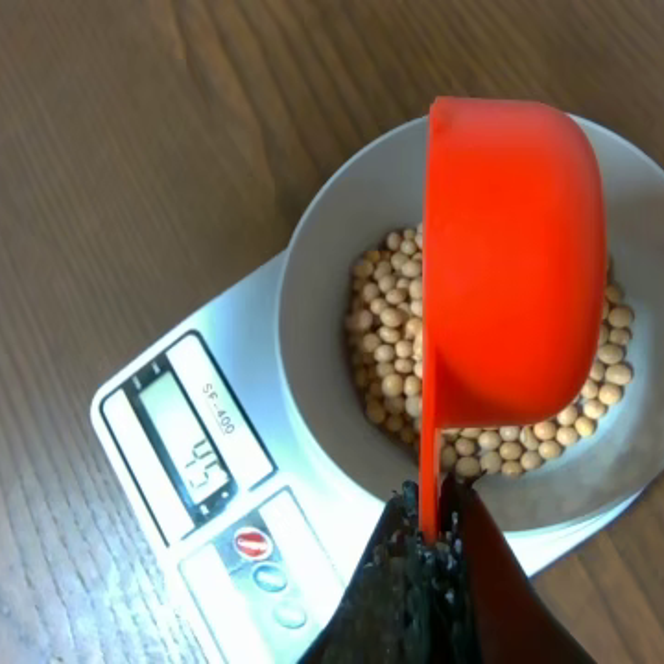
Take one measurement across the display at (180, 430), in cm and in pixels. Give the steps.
True size ≈ 5.2 cm
Edge pixels: (153, 380), (213, 492)
Apparent size = √((213 - 153)² + (492 - 380)²) = 127 px
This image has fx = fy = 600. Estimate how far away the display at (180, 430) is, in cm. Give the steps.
Depth = focal length · true size / apparent size = 600 · 5.2 / 127 = 24.6 cm
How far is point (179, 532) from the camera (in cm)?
22.9
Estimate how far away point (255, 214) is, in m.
0.270
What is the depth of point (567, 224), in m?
0.084
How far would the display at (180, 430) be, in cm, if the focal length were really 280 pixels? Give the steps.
Depth = focal length · true size / apparent size = 280 · 5.2 / 127 = 11.5 cm
